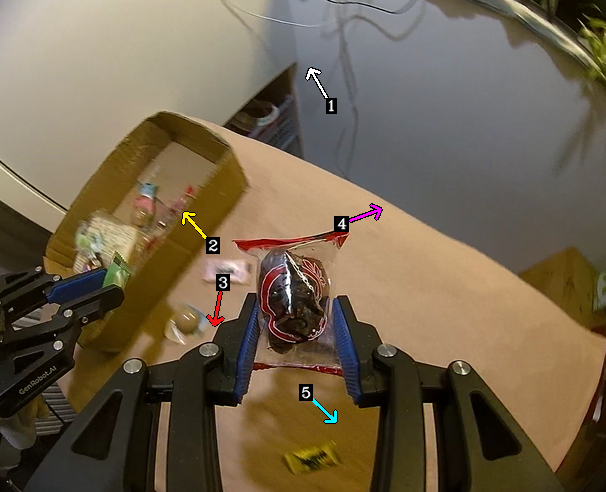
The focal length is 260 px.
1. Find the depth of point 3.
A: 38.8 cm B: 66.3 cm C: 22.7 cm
C
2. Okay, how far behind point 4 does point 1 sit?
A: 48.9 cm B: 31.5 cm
B
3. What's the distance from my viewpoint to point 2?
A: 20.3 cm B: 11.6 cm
A
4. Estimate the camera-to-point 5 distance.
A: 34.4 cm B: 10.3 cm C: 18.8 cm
C
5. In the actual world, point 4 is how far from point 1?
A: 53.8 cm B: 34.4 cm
A
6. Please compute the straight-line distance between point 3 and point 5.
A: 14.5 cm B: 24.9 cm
A
